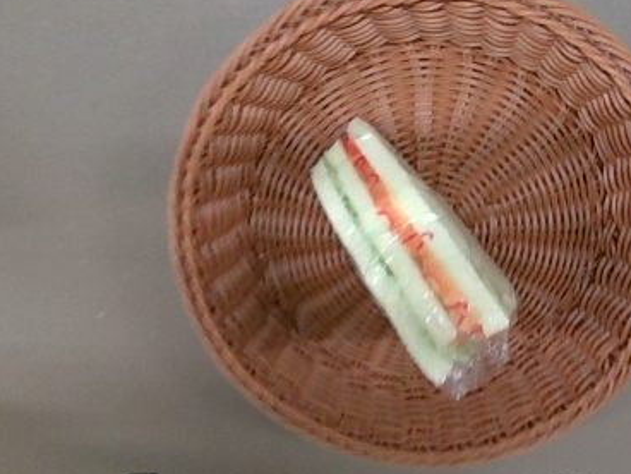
[request] Depth to the spot at (595, 279), please.
[reply] 39.8 centimeters
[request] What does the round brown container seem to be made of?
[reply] Wicker
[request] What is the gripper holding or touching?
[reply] Nothing that can be seen
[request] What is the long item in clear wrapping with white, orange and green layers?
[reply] It is a wrapped sandwich.
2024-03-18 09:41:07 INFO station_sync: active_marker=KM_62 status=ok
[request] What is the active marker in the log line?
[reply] KM_62
[request] Compute the norm of the vector from the sandwich at (412, 261) to the basket at (254, 315).
[reply] 13.5 centimeters
